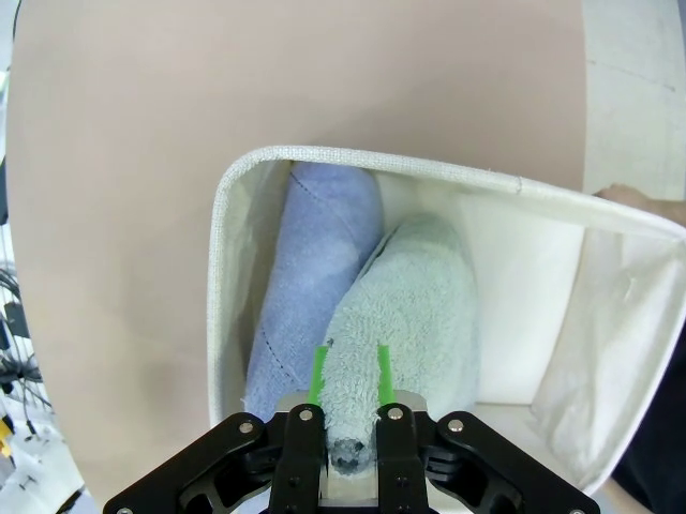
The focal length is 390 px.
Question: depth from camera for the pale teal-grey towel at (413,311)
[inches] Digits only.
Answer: 6.6

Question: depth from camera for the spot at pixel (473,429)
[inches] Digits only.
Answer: 3.8

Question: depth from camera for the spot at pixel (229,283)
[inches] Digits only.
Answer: 7.8

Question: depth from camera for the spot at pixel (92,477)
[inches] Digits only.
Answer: 17.0

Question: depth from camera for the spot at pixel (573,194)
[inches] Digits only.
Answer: 6.4

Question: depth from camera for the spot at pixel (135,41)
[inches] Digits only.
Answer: 11.0

